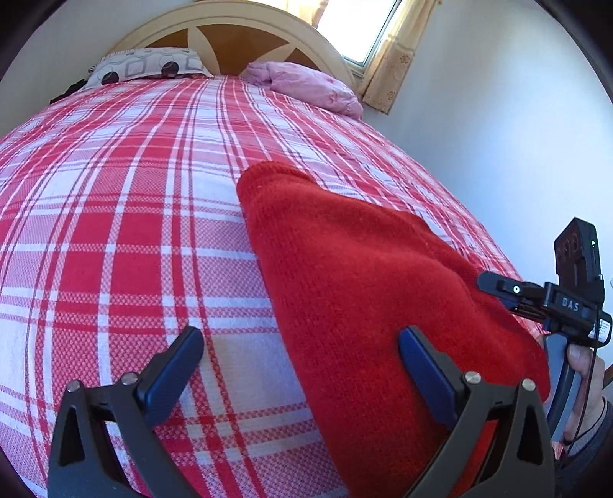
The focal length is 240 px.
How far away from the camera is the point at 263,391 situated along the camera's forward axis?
0.345ft

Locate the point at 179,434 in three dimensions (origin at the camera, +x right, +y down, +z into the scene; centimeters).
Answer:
(-5.4, 7.7, 7.4)

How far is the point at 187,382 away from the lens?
0.280ft

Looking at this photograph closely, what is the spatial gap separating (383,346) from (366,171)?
1.236ft

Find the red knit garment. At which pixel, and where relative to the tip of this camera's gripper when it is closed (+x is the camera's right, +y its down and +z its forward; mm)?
(364, 290), offset (34, -20, -13)

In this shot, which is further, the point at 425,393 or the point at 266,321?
the point at 266,321

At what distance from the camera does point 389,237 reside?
0.556 ft

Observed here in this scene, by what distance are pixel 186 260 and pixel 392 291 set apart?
12.7cm

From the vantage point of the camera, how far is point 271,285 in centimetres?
12.8

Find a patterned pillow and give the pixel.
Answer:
(149,64)

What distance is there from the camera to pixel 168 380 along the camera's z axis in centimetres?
7.1

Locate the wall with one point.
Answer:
(498, 126)

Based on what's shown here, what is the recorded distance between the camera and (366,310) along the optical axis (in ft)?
0.365

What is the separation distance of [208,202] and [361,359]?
0.542ft

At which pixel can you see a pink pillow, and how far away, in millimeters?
(306,84), 843 millimeters

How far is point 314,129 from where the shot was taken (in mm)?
493

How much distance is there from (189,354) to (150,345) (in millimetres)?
27

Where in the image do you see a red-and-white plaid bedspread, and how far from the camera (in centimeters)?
(127, 238), 12.9 centimeters

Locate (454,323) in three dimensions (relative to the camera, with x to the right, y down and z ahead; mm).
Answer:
(100, 40, 124)

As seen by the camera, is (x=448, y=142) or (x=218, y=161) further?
(x=448, y=142)

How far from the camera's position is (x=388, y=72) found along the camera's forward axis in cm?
115.3

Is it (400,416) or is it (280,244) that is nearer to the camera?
(400,416)

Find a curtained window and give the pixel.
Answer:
[367, 27]
